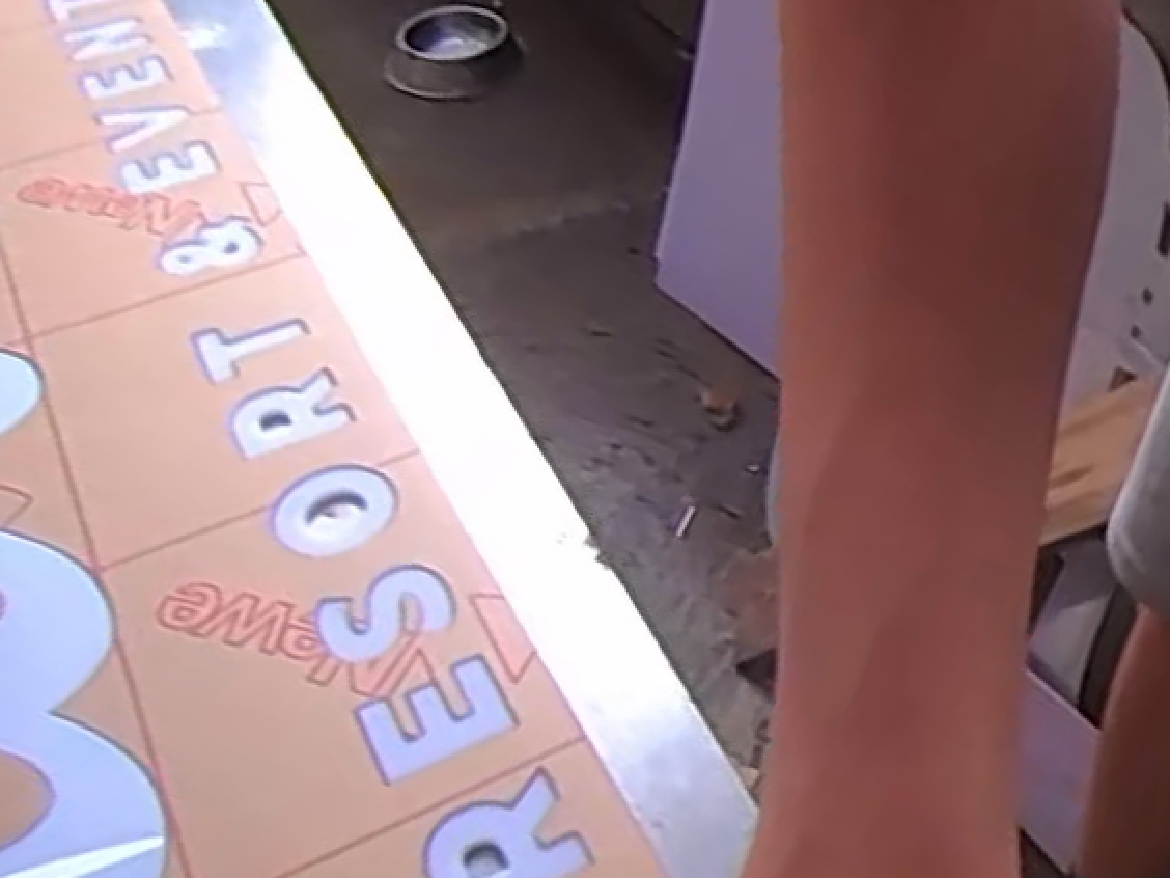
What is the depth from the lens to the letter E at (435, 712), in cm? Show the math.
Edge pixels: (369, 750), (502, 690)
Real span across the line of sight ≈ 3.1 cm
Apparent span = √((502 - 369)² + (750 - 690)²) = 146 px
Focal length ≈ 1410 px
Distance from the camera = focal length · real span / apparent span = 1410 · 3.1 / 146 = 29.9 cm
